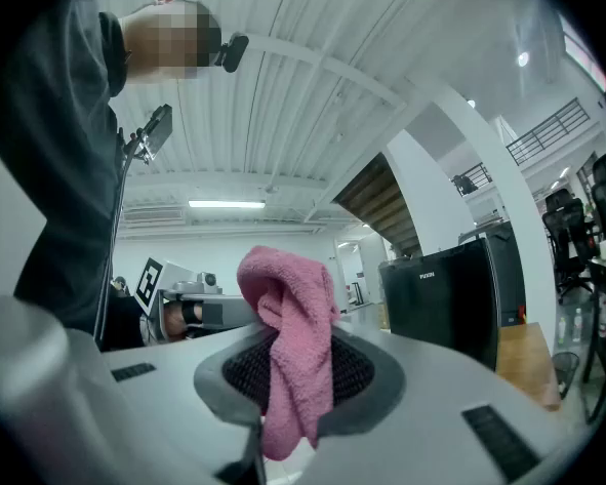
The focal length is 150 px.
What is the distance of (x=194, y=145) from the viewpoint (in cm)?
150.4

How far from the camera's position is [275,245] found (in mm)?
3760

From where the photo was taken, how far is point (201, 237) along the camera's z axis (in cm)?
313.0

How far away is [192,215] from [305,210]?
2.544 m

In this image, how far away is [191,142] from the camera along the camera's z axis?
4.743 feet

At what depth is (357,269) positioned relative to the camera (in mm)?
4507

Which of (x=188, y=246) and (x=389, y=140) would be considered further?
(x=188, y=246)

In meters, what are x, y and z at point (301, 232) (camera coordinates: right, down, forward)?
(-0.028, -0.275, 4.125)

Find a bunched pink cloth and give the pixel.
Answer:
(290,334)

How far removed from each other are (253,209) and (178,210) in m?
1.522

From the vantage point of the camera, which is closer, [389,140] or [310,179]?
[389,140]

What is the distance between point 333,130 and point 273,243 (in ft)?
8.977

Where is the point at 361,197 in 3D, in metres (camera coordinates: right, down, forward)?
(1.147, -0.888, 2.894)

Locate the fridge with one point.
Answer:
(443,304)

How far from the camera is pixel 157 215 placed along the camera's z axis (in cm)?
238.9

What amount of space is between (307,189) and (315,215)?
43.87 inches

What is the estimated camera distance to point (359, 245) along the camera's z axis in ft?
15.842

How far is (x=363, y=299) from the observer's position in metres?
4.276

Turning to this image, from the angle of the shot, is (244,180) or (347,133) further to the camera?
(244,180)
